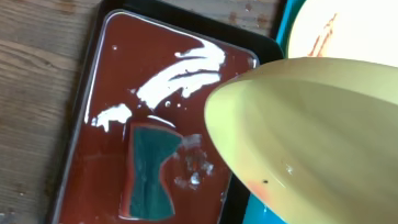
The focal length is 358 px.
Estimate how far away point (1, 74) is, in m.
0.34
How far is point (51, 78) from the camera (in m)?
0.34
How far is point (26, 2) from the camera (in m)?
0.34
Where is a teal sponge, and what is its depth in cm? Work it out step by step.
Location: (150, 169)
Opposite edges: (146, 218), (155, 126)
Size in pixels = sqrt((155 - 146)^2 + (218 - 126)^2) = 92 px
Real size: about 9.2 cm
Distance = focal length * real size / size in pixels = 358 * 9.2 / 92 = 35.8 cm
